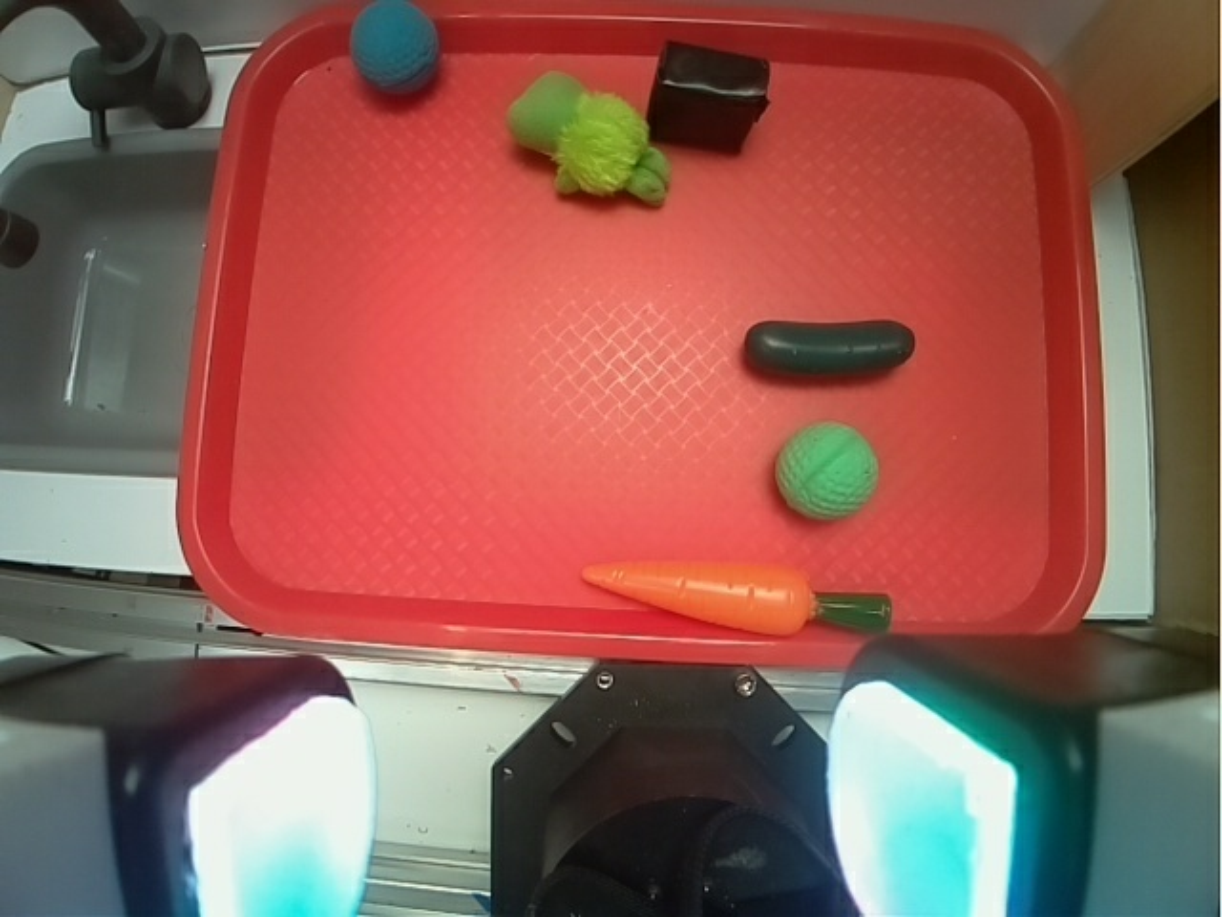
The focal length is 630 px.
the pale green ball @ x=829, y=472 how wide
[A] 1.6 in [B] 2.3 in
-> A
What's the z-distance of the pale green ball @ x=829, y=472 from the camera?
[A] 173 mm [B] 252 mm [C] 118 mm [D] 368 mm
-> B
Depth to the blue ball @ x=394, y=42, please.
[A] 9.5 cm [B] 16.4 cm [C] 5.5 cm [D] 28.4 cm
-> D
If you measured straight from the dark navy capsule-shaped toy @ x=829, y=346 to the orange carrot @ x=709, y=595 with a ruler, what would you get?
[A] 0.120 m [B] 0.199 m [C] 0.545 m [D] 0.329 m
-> A
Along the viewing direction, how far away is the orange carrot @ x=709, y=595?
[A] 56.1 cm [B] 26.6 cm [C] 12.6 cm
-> B
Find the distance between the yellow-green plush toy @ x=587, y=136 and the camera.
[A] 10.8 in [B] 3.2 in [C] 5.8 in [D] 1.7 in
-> A
